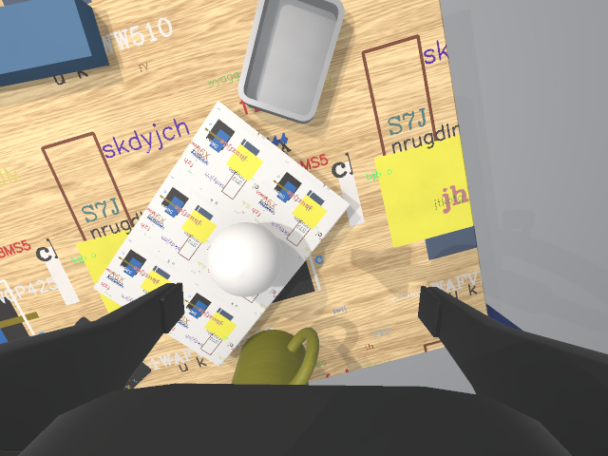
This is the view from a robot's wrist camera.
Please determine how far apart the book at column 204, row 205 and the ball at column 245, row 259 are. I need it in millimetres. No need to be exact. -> 75 mm.
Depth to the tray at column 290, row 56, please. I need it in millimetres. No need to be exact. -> 234 mm.
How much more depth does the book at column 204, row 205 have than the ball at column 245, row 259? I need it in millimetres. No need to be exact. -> 47 mm.
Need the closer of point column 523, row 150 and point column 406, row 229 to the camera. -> Point column 406, row 229.
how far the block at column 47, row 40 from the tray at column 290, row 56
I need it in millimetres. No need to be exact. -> 177 mm.
